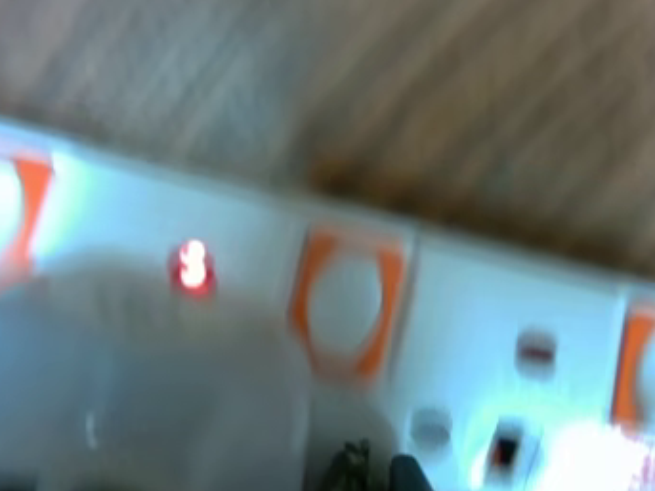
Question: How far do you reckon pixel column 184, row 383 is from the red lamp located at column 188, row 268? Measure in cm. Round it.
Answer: about 3 cm

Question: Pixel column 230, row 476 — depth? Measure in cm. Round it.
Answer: about 7 cm

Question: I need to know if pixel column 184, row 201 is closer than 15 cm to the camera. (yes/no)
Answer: yes

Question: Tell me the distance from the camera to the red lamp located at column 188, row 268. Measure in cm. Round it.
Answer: about 10 cm

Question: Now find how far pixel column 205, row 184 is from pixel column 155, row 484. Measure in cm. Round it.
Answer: about 5 cm

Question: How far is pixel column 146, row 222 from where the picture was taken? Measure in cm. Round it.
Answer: about 10 cm

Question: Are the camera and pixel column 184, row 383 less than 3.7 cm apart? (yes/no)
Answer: no

